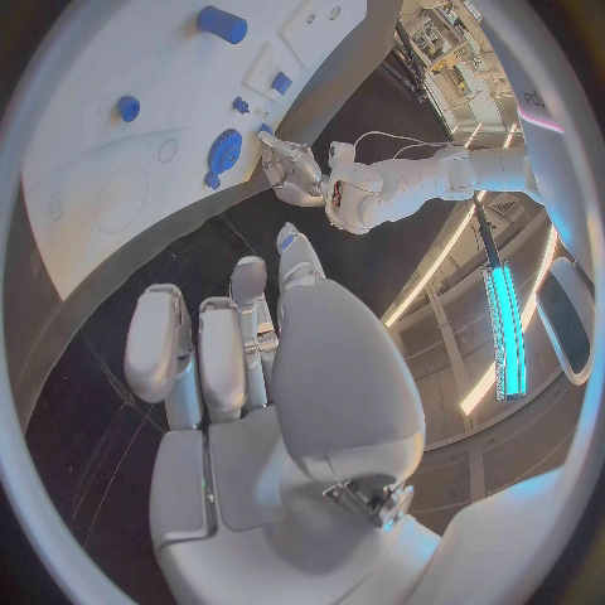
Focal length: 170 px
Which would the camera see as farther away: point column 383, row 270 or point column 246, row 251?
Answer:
Point column 383, row 270
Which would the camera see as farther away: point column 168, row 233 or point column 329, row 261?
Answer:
Point column 329, row 261
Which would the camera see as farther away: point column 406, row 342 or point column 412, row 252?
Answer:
Point column 406, row 342
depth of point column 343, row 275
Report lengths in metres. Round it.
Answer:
Roughly 1.2 m
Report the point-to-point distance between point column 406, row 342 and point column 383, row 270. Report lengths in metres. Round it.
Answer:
Roughly 2.1 m
